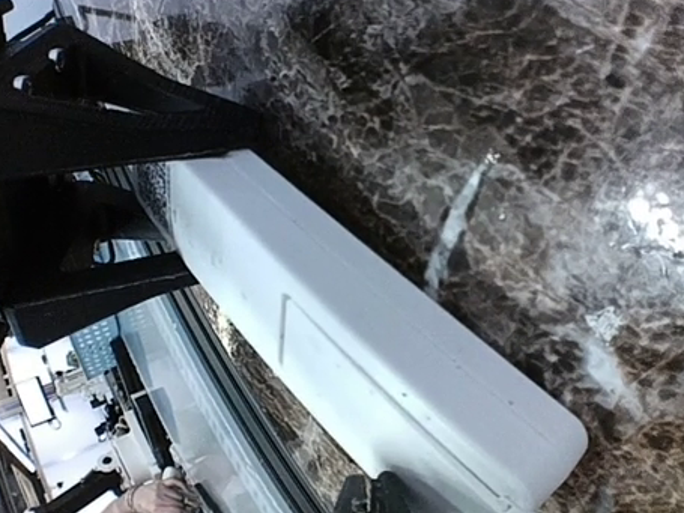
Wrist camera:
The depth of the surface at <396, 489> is 0.085 meters.
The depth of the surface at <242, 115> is 0.131 meters.
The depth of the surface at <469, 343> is 0.086 meters.
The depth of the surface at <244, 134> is 0.130 meters.
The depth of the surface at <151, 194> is 0.148 meters.
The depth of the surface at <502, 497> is 0.070 meters.
